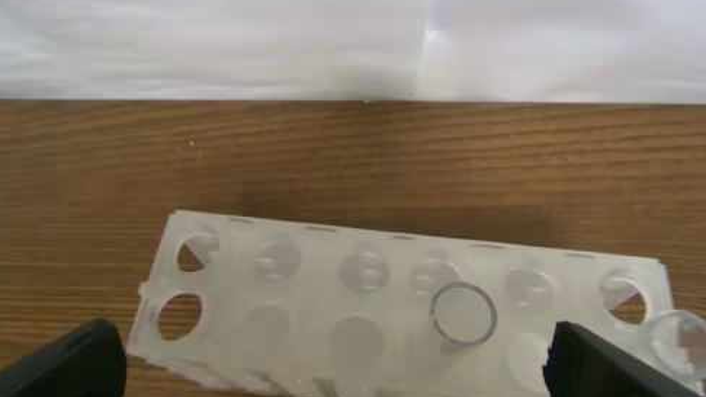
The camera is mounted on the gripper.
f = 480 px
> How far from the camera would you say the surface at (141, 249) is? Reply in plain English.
Somewhere near 274 mm.
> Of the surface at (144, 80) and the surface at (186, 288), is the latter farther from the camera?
No.
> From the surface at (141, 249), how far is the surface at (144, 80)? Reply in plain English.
They're about 118 mm apart.
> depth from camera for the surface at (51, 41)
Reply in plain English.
Maybe 290 mm.
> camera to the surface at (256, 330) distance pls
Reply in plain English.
The surface at (256, 330) sits about 159 mm away.
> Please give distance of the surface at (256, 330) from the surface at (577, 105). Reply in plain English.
Somewhere around 258 mm.
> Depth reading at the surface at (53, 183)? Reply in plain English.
I'd say 299 mm.
